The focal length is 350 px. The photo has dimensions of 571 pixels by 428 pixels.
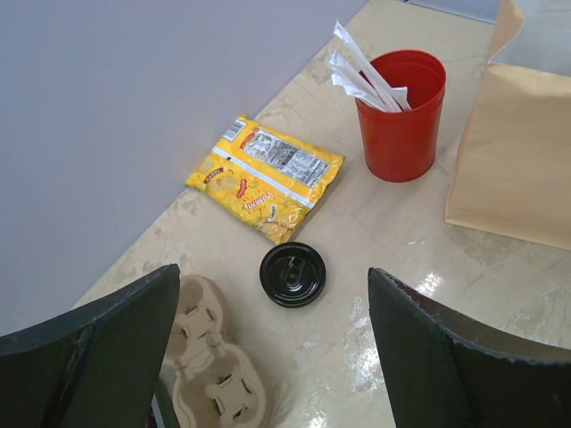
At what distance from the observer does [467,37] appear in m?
0.612

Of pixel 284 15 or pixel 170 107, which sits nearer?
pixel 170 107

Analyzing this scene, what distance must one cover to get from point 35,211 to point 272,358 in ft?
1.256

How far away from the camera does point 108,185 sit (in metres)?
0.530

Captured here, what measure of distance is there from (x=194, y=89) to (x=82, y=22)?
17.5cm

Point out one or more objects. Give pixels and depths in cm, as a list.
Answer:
- loose black lid (293, 275): 48.4 cm
- bag (517, 160): 32.0 cm

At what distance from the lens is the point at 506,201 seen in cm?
38.2

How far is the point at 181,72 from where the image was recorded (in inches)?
20.53

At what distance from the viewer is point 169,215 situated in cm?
62.3

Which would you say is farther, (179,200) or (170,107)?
(179,200)

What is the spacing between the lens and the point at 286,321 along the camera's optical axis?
1.580ft

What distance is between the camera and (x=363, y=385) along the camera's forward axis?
421 millimetres

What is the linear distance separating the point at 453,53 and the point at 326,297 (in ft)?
1.577

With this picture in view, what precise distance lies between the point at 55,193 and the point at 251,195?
0.905 ft

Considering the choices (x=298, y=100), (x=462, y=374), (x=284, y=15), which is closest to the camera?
(x=462, y=374)

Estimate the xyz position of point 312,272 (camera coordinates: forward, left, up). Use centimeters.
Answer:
(48.0, -3.0, -7.7)

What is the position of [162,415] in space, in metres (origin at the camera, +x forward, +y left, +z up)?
(0.410, 0.153, -0.237)

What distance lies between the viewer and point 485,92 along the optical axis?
27.1 cm
